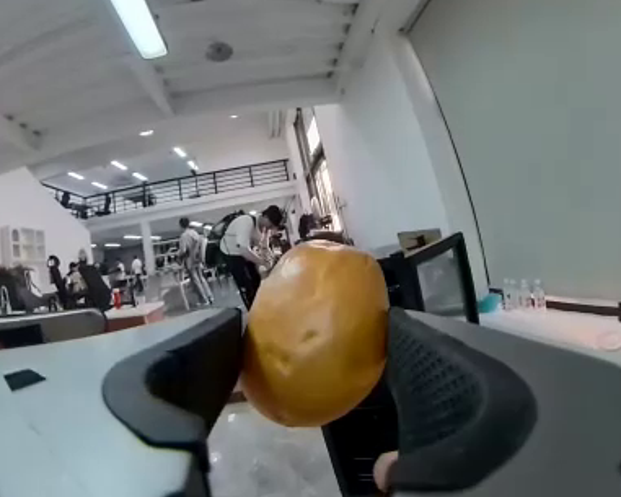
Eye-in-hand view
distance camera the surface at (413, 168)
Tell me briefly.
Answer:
1.78 metres or so.
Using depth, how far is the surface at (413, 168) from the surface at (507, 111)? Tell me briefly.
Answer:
Roughly 0.82 metres in a straight line.
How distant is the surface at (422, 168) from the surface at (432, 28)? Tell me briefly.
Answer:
Somewhere around 1.10 metres.
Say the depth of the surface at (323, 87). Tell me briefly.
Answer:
The surface at (323, 87) sits about 2.58 metres away.
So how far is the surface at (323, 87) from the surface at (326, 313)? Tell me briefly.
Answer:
It comes to 3.18 metres.
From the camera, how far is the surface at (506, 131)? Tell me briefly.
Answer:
1.12 metres, roughly.
